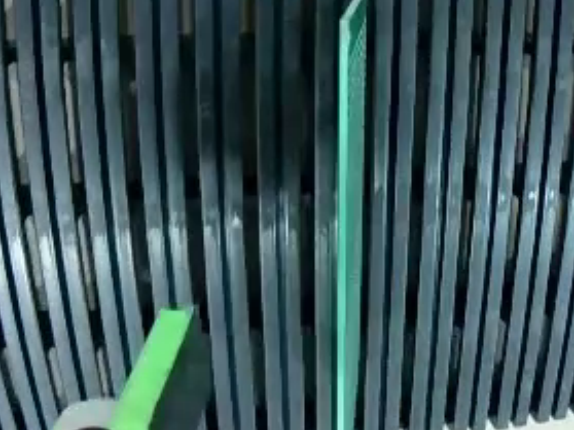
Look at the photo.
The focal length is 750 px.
Q1. The point at <500, 66> is less than 20 inches from camera, true? Return a boolean.
A1. True

Q2. Estimate the true distance between the point at <62, 79> and the point at <206, 58>. Report lengths in inches. Just the number.
A2. 1.6

Q3. distance camera the point at <206, 58>
Report lengths in inches. Just the number.
A3. 7.5

Q4. Can you tell how far the point at <29, 398> is from the camera in inches? Just the number.
A4. 8.9

Q5. When you look at this picture and think about how far things are from the camera, which would you say is nearer, the point at <62, 79> or the point at <260, 307>?
A5. point at <62, 79>

